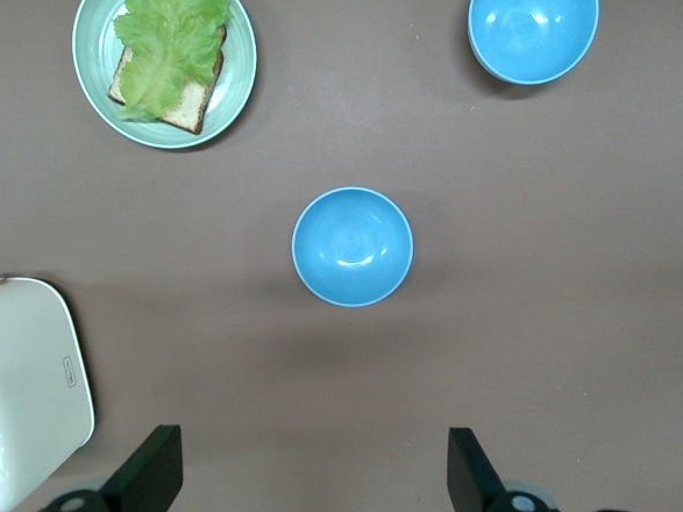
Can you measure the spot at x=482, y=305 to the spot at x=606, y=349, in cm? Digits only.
17.7
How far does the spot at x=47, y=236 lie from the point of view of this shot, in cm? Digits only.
55.2
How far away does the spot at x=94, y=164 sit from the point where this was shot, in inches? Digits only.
21.2
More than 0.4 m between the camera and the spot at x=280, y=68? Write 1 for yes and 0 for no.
1
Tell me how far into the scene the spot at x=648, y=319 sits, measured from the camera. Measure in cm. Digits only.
56.7
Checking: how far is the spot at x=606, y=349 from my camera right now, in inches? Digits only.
22.6
